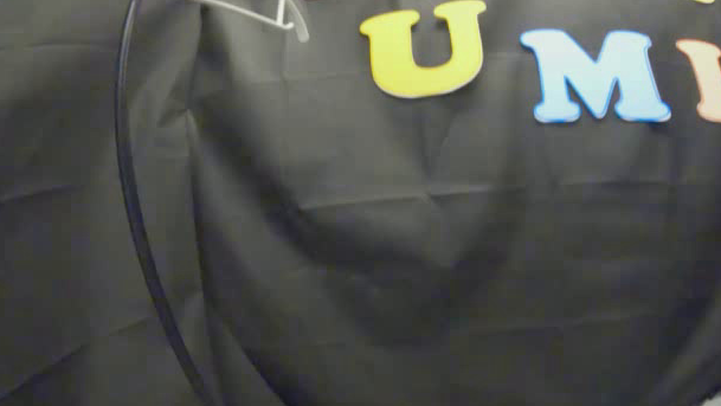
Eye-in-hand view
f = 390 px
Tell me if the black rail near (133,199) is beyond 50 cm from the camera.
No.
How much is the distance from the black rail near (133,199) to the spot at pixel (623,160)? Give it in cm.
84.3 cm.
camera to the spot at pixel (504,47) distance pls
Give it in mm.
771 mm.
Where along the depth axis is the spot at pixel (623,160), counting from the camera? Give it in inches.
25.5 in.
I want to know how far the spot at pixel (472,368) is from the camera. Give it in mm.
696 mm.
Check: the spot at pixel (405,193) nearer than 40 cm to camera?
No.
